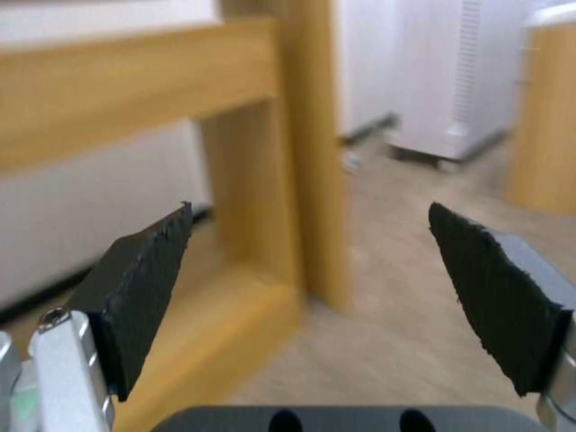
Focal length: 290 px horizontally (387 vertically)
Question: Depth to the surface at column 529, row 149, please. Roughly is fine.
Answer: 857 mm

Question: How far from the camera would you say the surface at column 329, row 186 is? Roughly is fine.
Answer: 600 mm

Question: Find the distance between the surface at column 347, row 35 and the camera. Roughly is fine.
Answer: 1497 mm

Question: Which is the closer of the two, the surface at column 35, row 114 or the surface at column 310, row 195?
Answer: the surface at column 35, row 114

